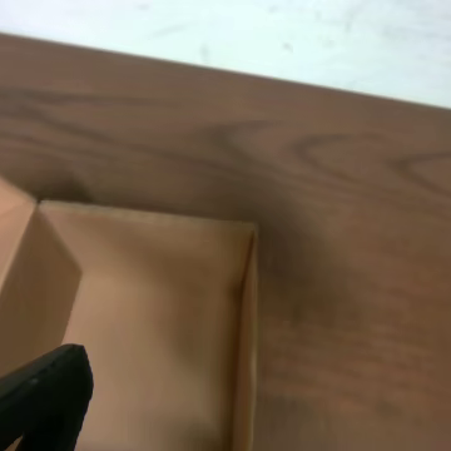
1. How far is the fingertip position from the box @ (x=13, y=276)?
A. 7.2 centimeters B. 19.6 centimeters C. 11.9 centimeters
B.
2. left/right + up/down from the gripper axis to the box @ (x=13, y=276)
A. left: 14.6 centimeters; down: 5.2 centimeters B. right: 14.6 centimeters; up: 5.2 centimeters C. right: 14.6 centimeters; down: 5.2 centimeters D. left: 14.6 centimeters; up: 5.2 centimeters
A.
